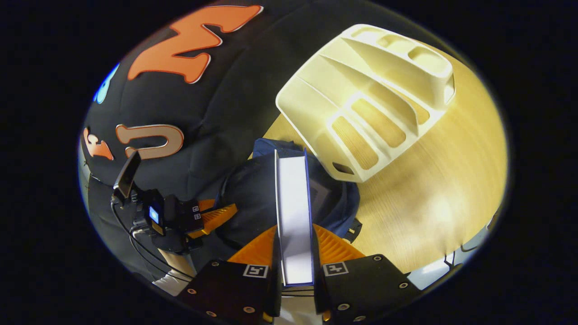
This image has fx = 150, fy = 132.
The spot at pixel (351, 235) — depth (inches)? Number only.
12.0
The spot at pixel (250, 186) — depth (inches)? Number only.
10.0
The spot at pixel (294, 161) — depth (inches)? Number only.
5.4
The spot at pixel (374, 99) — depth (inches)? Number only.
11.0
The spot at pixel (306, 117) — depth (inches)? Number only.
13.4
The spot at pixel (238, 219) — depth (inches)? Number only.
9.7
